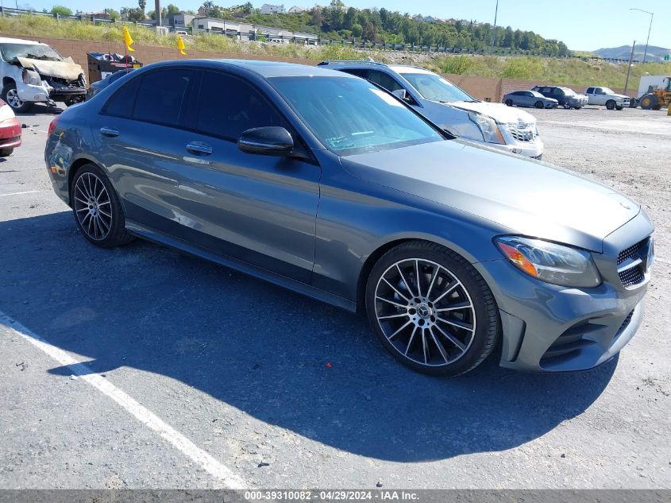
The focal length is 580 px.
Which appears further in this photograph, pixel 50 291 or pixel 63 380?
pixel 50 291

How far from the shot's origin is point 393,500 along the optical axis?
2.46 meters

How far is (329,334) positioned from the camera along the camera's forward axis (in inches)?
154

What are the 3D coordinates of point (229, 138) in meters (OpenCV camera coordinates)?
(-0.77, -0.81, 4.15)

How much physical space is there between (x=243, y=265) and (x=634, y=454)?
8.84 feet

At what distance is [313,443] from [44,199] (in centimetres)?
566

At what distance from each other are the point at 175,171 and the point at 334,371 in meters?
2.04

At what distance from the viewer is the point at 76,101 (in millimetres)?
17625

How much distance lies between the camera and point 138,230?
4.90 metres

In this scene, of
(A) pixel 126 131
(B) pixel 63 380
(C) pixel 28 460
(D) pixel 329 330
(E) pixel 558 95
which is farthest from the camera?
(E) pixel 558 95

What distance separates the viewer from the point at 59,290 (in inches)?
175

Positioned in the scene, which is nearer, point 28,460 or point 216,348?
point 28,460

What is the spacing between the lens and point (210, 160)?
4.18 m

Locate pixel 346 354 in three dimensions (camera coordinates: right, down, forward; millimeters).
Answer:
(70, 654, 3645)

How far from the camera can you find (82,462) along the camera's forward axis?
2.60m

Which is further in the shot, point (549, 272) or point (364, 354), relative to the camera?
point (364, 354)

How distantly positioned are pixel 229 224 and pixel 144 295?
0.91m

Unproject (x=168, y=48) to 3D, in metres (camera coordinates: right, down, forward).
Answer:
(-9.76, -11.90, 33.69)

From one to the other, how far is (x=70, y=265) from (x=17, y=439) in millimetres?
2468

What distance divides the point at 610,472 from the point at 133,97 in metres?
4.40

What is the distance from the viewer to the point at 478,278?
10.2ft

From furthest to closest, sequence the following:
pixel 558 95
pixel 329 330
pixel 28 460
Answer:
pixel 558 95, pixel 329 330, pixel 28 460

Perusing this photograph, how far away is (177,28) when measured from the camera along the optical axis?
6222 cm
